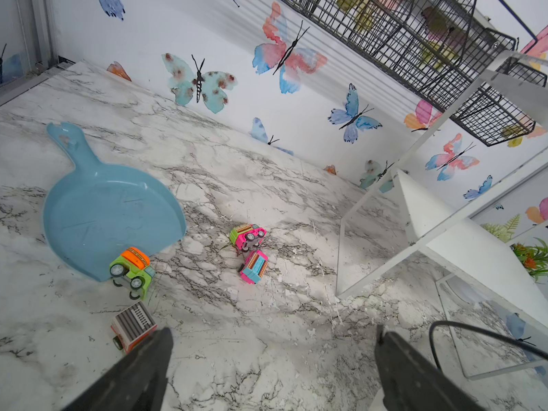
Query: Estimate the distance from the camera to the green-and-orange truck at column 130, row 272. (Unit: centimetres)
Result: 23.8
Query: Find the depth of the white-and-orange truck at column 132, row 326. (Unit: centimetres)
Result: 20.5
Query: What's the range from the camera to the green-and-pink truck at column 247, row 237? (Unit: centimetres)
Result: 34.0
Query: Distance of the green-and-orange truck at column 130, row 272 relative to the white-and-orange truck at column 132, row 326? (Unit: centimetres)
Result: 5.4
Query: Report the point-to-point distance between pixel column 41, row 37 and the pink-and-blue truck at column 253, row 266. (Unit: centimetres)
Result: 55.6
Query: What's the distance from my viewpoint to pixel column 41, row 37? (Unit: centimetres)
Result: 42.6
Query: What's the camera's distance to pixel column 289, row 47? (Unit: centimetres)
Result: 46.6
